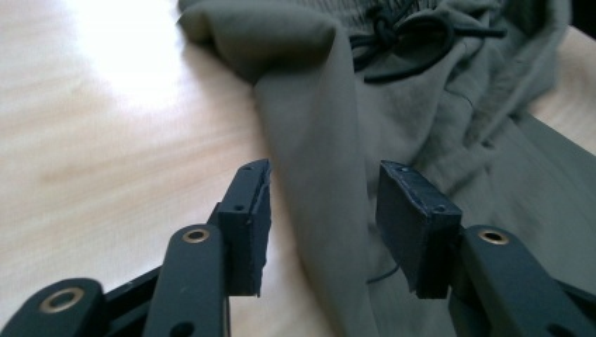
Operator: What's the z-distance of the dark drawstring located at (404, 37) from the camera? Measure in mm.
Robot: 251 mm
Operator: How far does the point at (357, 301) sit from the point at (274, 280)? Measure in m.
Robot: 0.046 m
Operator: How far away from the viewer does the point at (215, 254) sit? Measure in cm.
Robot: 6.4 cm
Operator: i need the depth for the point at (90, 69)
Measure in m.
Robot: 0.195 m
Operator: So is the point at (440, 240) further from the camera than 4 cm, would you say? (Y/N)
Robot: Y
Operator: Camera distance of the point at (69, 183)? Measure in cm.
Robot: 15.2 cm
